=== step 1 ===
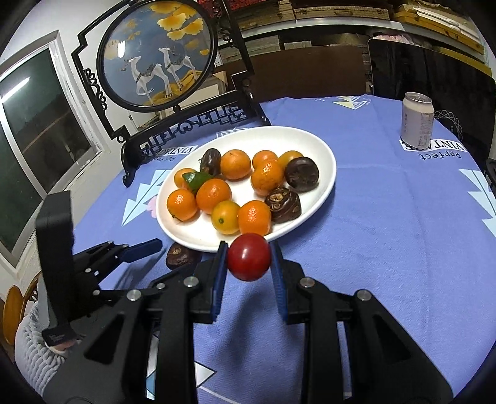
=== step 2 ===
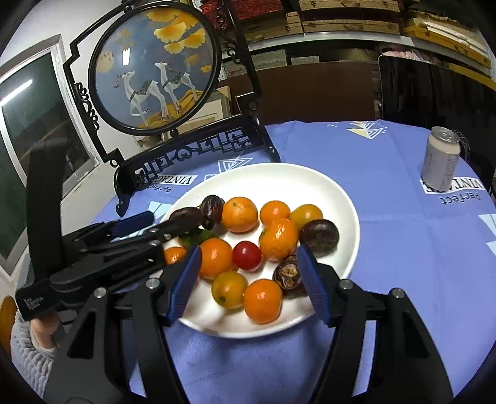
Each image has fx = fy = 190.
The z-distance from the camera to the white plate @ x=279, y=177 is 0.29 m.
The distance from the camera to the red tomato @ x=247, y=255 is 0.18 m.
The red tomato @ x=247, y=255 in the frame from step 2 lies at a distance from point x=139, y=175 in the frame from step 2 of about 0.37 m.
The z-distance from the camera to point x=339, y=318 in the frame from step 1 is 0.06 m.
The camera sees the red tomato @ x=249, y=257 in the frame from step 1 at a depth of 0.10 m.
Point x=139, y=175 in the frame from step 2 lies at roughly 0.41 m from the camera.
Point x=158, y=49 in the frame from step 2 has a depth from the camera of 0.26 m.
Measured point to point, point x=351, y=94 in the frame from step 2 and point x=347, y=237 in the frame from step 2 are 0.92 m apart.
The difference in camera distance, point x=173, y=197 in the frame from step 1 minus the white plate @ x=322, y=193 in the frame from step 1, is 0.05 m.
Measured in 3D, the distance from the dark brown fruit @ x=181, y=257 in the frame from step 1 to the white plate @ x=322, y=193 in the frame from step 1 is 0.16 m.
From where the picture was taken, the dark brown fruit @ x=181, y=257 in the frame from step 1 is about 0.19 m away.
